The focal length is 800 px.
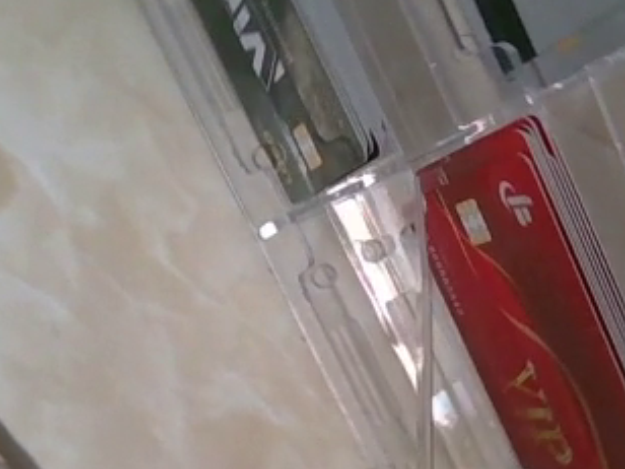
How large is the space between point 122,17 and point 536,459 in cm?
16.2

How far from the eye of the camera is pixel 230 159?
230 mm

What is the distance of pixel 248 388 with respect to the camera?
0.740ft

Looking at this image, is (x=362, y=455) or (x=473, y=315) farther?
(x=362, y=455)

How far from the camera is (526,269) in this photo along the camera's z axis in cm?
17.8

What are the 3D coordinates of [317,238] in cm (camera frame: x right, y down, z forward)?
(0.2, 0.2, 23.2)

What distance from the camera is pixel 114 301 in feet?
0.73

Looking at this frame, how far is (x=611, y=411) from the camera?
6.70 inches

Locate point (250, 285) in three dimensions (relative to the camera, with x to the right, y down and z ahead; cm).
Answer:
(-1.7, 1.5, 22.8)

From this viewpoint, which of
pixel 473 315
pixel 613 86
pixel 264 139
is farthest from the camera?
pixel 264 139

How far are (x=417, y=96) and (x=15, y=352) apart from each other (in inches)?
4.80

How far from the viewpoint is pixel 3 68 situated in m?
0.22

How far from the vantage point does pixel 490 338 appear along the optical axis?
0.662 ft

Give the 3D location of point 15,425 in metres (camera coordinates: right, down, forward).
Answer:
(-0.076, 0.050, 0.215)

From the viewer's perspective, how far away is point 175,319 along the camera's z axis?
22.4 cm

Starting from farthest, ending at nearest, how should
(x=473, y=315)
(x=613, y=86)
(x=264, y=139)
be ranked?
(x=264, y=139) → (x=473, y=315) → (x=613, y=86)

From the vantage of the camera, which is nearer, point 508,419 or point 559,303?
point 559,303

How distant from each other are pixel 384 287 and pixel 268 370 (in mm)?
41

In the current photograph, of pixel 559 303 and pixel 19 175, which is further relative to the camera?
pixel 19 175

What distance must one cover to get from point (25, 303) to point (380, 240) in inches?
3.79

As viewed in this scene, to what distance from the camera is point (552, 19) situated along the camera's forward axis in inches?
6.64

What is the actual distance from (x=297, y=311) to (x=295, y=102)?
2.40 inches

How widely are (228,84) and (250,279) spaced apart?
0.05 meters
